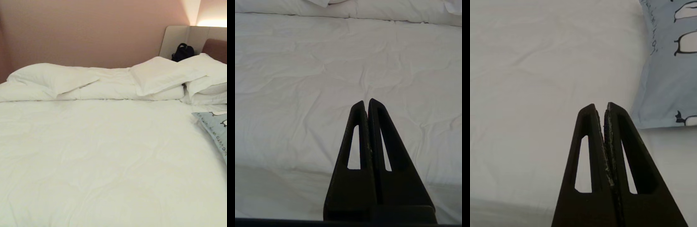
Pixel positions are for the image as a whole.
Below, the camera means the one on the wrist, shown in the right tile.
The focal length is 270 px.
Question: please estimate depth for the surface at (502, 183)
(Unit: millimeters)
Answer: About 415 mm.

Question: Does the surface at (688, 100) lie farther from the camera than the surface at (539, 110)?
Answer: No.

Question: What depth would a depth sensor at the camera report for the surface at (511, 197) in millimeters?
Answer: About 406 mm.

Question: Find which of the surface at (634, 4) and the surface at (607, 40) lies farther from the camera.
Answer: The surface at (634, 4).

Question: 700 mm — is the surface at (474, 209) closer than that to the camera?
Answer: Yes.

